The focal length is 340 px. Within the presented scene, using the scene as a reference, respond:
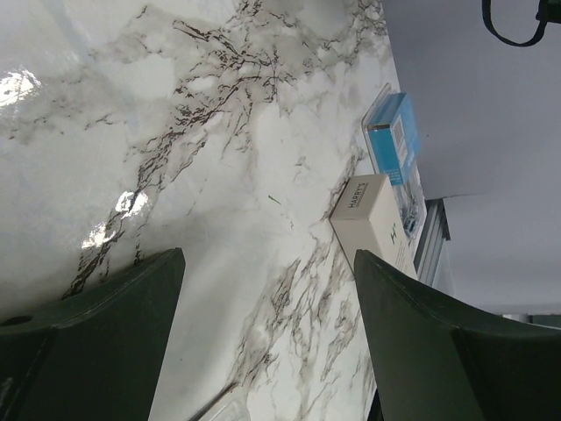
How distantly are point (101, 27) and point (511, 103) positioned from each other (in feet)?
1.569

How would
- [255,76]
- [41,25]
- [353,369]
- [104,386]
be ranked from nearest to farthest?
[104,386], [41,25], [255,76], [353,369]

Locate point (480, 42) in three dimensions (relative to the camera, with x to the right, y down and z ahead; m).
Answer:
(0.234, -0.204, 0.402)

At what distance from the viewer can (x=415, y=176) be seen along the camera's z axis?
45.0 cm

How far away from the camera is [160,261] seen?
0.415 ft

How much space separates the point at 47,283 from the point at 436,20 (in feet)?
1.528

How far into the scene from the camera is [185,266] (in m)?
0.158

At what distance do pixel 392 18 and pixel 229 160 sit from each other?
1.167ft

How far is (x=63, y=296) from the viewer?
4.58 inches

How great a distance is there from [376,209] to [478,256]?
0.472 metres

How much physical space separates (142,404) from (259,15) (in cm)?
20.5

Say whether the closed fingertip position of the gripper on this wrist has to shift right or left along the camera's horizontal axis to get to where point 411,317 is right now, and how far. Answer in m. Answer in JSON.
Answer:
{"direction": "right", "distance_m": 0.039}

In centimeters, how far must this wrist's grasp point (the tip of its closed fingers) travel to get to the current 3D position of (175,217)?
4.6

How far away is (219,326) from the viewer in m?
0.175

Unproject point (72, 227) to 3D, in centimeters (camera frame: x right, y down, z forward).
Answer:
(-7.3, 0.4, 11.9)

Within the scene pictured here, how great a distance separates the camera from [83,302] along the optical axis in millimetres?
88

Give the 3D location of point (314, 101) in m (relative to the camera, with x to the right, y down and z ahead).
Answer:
(0.023, -0.084, 0.253)

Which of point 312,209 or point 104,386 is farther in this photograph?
point 312,209

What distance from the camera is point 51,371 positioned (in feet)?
0.217

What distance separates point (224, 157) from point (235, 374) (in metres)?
0.117

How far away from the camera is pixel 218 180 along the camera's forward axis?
176 mm

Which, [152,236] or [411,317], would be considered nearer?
[411,317]

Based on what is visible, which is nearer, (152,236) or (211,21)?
(152,236)

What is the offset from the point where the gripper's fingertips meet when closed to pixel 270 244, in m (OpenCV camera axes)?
(-0.001, -0.001, 0.061)

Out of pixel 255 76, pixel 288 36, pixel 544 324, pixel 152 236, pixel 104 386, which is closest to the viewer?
pixel 104 386

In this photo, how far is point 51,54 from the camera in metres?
0.114

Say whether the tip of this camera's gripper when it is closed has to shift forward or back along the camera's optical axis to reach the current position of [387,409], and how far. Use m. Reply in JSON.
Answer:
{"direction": "back", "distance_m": 0.041}
